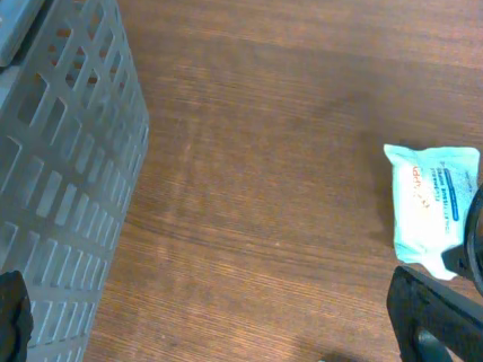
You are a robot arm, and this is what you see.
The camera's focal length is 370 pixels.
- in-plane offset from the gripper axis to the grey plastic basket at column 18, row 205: Left: 99 millimetres, down: 32 millimetres.
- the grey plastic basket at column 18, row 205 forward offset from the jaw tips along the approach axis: 87 millimetres.
